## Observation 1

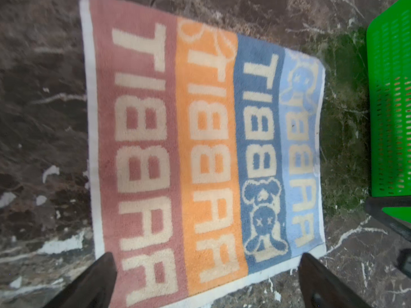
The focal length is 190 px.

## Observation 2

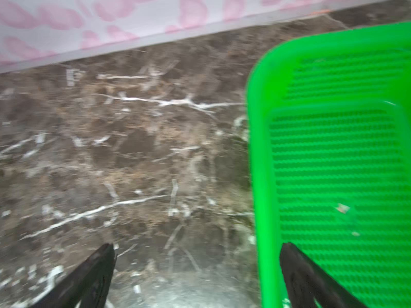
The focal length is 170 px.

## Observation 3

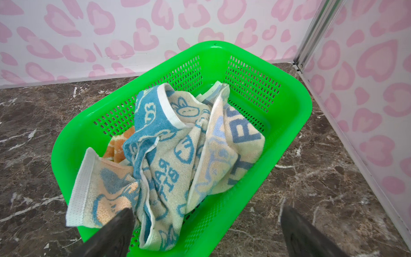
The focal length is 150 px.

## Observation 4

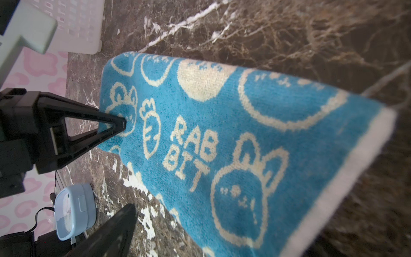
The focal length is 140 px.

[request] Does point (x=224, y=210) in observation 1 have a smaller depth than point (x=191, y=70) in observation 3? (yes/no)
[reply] yes
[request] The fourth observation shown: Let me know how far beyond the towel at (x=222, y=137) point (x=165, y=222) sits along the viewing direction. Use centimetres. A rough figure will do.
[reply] about 6 cm
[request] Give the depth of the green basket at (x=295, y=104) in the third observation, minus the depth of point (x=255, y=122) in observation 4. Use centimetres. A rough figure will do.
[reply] 15 cm
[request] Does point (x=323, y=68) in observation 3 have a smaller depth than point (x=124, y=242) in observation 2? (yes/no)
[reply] no
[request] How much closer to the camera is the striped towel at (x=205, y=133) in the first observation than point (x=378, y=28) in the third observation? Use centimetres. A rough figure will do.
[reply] 12 cm
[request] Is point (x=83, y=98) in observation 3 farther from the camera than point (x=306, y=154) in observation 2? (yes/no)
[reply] yes
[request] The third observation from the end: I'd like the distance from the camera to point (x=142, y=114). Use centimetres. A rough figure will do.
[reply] about 31 cm
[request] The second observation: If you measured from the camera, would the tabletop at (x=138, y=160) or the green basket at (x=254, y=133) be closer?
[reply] the green basket
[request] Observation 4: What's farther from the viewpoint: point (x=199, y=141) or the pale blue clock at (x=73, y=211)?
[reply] the pale blue clock at (x=73, y=211)
